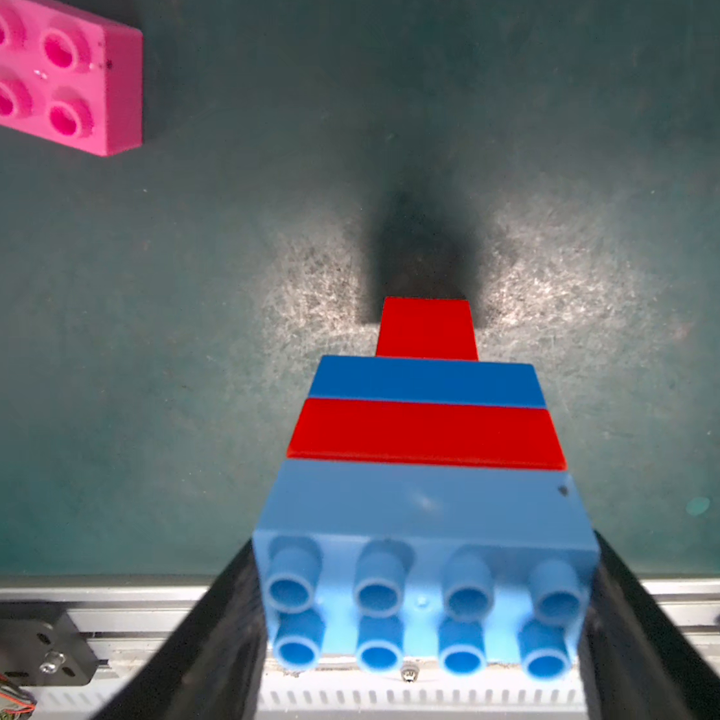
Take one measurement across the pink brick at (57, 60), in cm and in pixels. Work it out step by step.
Real size: about 3.5 cm
Edges: (34, 135), (74, 8)
Size in pixels = sqrt((74 - 34)^2 + (135 - 8)^2) = 133 px
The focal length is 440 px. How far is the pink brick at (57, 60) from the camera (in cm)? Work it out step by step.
Depth = focal length * real size / size in pixels = 440 * 3.5 / 133 = 11.6 cm
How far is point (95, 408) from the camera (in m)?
0.188
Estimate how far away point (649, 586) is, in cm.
22.9
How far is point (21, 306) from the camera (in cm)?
16.8
